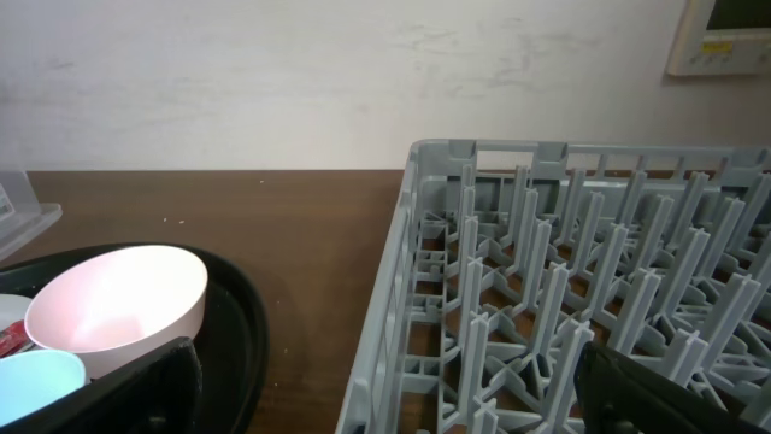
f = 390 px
Which is farther from the gripper's fingertips, the pinkish cup at pixel <118, 305> or the small black tray at pixel <231, 339>?
Answer:
The pinkish cup.
The light-blue cup at pixel <43, 373> is where the pinkish cup at pixel <118, 305> needs to go. Does it have to move closer to the camera or farther from the camera?
Answer:
Closer.
Which direction, right or left, gets the light-blue cup at pixel <43, 373> over to the small black tray at pixel <231, 339>?
Answer:
Right.
